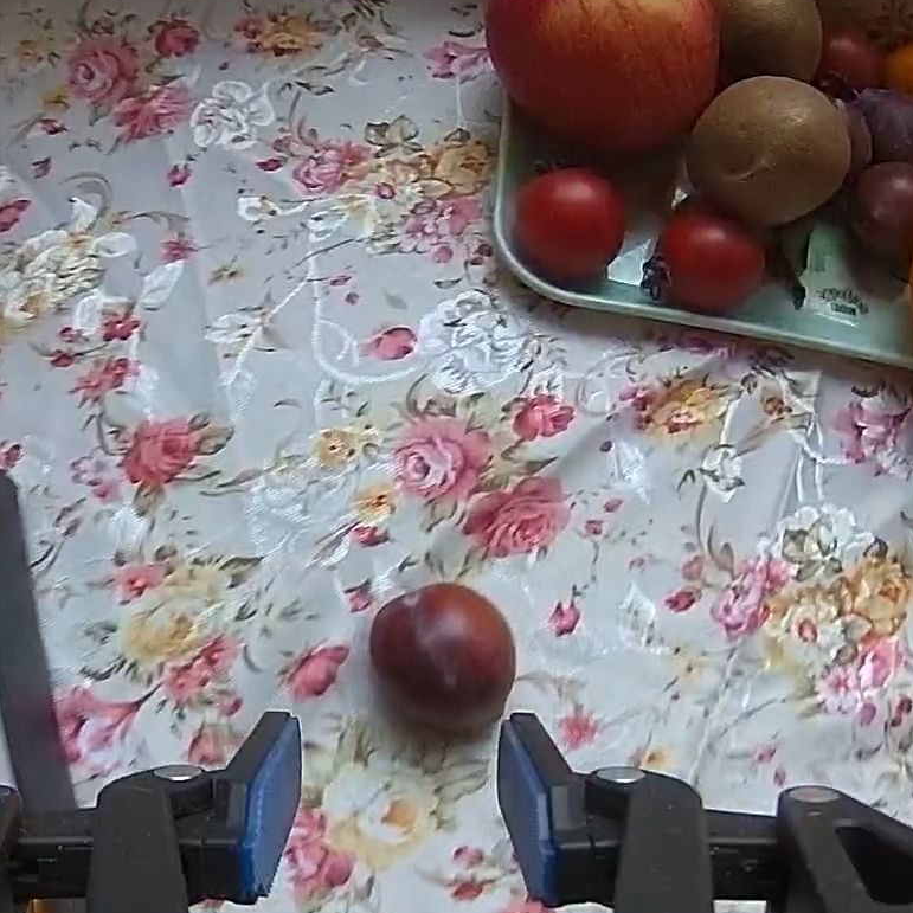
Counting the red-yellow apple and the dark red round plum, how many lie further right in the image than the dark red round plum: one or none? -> one
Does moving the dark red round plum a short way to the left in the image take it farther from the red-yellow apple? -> yes
